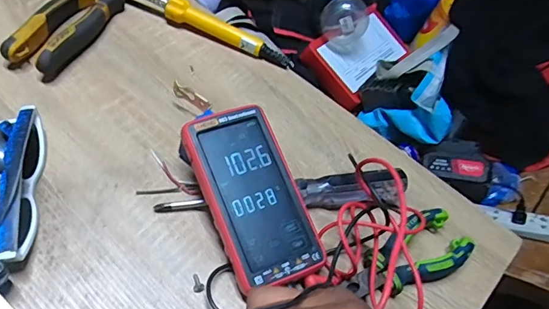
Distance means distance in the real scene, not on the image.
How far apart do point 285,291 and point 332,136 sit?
210 mm

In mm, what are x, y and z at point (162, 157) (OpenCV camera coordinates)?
(-105, 3, 401)

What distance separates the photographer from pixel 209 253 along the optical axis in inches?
14.04

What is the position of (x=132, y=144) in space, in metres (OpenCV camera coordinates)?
(-0.134, -0.009, 0.405)

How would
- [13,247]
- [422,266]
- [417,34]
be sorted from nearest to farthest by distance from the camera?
[13,247], [422,266], [417,34]

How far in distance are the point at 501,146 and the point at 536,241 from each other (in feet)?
0.631

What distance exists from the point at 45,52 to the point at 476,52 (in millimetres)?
712

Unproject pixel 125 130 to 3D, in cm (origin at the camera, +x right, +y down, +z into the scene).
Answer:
(-14.4, -2.3, 41.2)

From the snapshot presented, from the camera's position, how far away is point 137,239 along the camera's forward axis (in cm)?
35.1

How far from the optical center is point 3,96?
404 mm

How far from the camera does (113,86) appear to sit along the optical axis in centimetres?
44.1

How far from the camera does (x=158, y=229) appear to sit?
361 millimetres

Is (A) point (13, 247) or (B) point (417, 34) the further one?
(B) point (417, 34)

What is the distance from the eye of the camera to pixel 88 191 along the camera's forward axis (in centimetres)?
36.5

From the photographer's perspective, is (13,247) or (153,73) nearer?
(13,247)

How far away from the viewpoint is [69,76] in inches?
17.20

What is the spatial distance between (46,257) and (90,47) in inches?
9.58

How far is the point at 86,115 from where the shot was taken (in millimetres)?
412

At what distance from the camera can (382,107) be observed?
2.927 feet

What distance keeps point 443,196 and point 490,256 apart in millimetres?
66

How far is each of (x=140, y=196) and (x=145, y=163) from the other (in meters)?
0.034

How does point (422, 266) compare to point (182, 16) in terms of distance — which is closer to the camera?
point (422, 266)

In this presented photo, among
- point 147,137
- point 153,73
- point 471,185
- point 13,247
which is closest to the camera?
point 13,247
